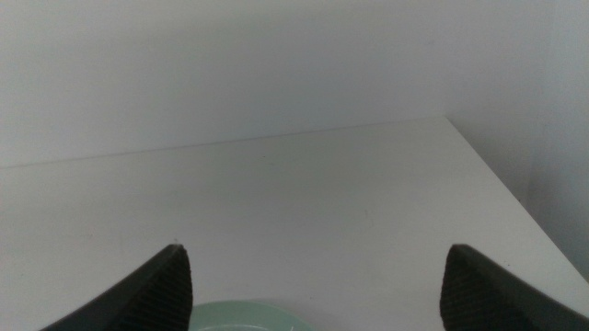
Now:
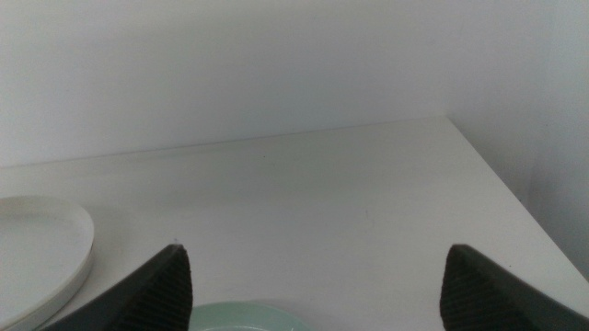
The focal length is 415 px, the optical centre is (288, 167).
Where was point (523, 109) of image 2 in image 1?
[522, 110]
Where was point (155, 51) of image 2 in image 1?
[155, 51]
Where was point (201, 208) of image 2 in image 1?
[200, 207]
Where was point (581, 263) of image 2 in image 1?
[579, 263]
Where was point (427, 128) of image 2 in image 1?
[427, 128]
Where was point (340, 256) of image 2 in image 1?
[340, 255]
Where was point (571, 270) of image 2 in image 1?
[571, 270]
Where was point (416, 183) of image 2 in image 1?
[416, 183]
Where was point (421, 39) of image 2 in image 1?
[421, 39]
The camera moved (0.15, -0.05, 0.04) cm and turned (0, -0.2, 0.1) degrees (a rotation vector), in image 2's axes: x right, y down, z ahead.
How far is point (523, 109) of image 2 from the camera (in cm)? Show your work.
In image 1: (522, 110)
Lens distortion: small
Without the rotation = (522, 110) rotated by (0, 0.2, -0.1) degrees = (524, 109)
Shift in x = 524 - 523 = 1 px, too small to triangulate
Depth by eye: about 63.4 cm
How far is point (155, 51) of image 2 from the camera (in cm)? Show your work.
In image 1: (155, 51)
Lens distortion: small
Without the rotation = (155, 51) rotated by (0, 0.2, -0.1) degrees = (156, 51)
Shift in x = 156 - 155 = 1 px, too small to triangulate
Depth by eye: about 58.9 cm
